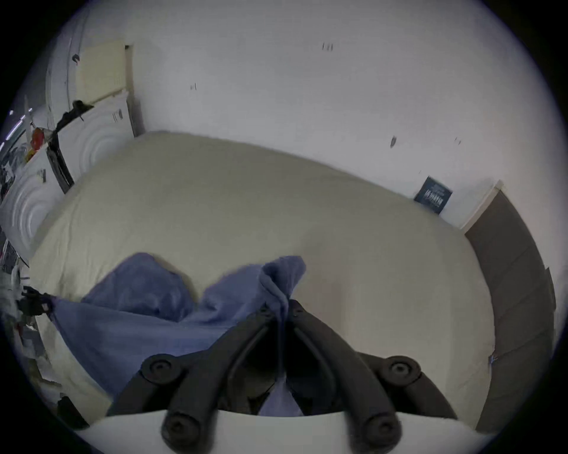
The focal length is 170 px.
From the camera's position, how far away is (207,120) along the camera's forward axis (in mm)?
712

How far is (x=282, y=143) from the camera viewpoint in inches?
27.38

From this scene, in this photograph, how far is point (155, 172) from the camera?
0.484 meters

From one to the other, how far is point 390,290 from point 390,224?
0.229 meters

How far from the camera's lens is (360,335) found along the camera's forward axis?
24.4 centimetres

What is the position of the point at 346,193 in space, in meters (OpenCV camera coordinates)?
(0.209, -0.114, 0.528)

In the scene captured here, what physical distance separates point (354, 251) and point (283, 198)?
23.2 centimetres

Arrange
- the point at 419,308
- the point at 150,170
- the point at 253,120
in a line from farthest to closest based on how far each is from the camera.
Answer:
the point at 253,120 > the point at 150,170 > the point at 419,308

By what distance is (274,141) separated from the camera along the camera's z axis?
2.292 feet

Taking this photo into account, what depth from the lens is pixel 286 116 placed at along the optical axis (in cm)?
60.8

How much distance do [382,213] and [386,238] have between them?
4.40 inches

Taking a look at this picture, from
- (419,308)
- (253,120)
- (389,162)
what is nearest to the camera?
(419,308)

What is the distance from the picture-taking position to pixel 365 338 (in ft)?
0.786

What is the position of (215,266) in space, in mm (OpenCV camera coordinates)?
(-133, 75, 302)

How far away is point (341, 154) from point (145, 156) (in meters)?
0.896

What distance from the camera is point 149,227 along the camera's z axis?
0.330 meters

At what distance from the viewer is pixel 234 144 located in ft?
2.290

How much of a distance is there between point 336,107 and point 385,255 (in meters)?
0.555

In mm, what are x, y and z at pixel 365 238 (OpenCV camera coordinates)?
(211, 29, 401)

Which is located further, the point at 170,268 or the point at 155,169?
the point at 155,169

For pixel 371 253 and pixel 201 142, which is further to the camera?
pixel 201 142

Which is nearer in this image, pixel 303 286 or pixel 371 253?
pixel 303 286

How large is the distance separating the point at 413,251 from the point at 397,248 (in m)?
0.063
